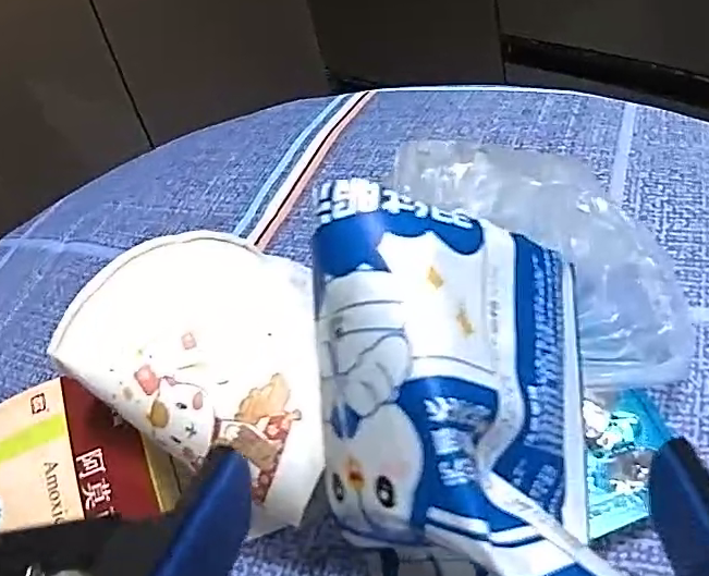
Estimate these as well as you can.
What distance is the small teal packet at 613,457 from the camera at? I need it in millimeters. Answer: 169 mm.
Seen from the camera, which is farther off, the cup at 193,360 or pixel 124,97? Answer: Pixel 124,97.
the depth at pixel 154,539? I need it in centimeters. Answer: 8.9 cm.
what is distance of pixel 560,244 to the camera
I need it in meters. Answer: 0.180 m.
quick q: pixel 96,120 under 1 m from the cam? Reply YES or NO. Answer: YES.
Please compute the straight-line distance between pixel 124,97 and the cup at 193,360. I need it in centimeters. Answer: 78.7 cm.
